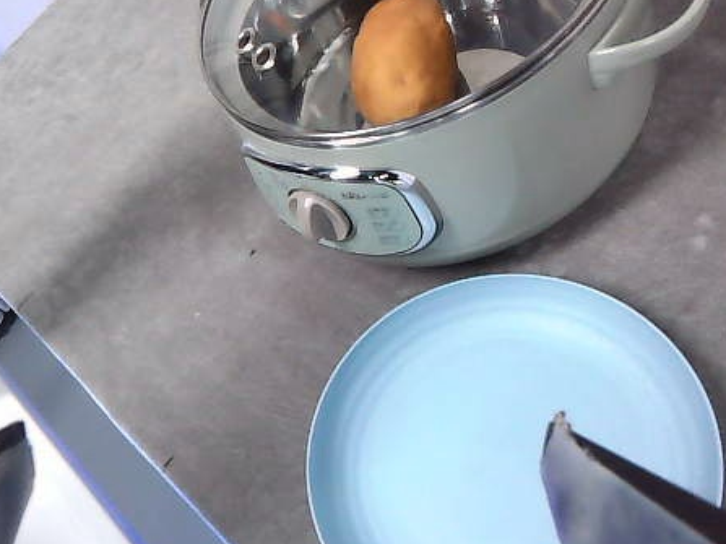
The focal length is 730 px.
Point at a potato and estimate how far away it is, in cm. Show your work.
Location: (401, 62)
Edge pixels: (351, 71), (452, 37)
Size in the image = sqrt((452 - 351)**2 + (71 - 37)**2) = 107 px
Physical size ~ 6.1 cm
Depth = focal length * physical size / size in the image = 730 * 6.1 / 107 = 41.6 cm
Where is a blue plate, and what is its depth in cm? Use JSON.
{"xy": [437, 406], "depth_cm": 41.0}
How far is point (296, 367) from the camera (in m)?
0.468
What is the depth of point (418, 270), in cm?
46.4
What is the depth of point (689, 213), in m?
0.408
